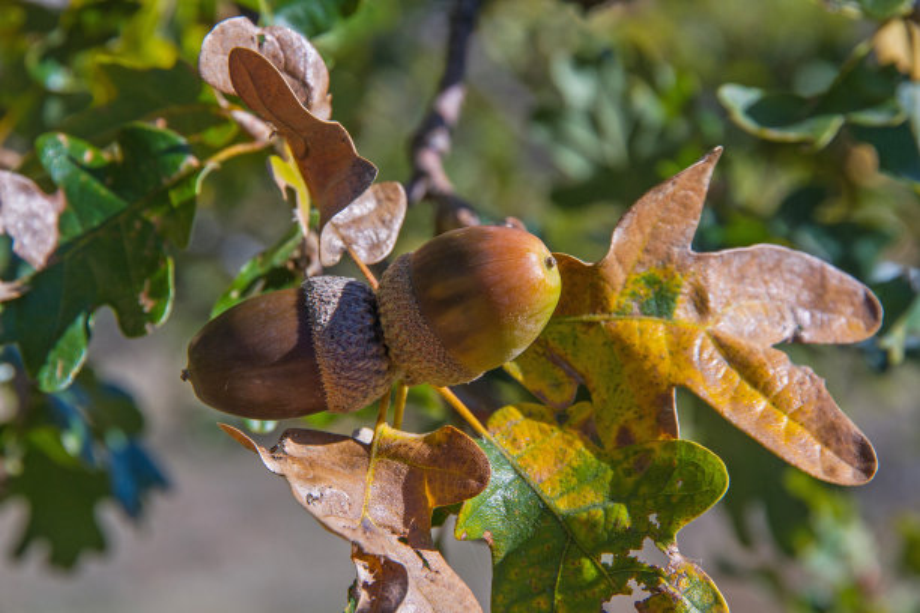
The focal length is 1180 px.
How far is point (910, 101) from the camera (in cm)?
18.6
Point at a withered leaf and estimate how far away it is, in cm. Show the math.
Pixel: (702, 335)
Endpoints: (564, 290), (868, 440)
Size in the image = sqrt((868 - 564)^2 + (440 - 290)^2) = 339 px
True size ≈ 4.3 cm
Depth = focal length * true size / size in the image = 1180 * 4.3 / 339 = 15.0 cm
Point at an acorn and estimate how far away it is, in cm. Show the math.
Pixel: (293, 352)
Endpoints: (184, 373), (382, 337)
Size in the image = sqrt((382 - 184)^2 + (373 - 337)^2) = 201 px
True size ≈ 2.5 cm
Depth = focal length * true size / size in the image = 1180 * 2.5 / 201 = 14.7 cm
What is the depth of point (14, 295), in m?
0.162
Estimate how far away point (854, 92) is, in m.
0.188
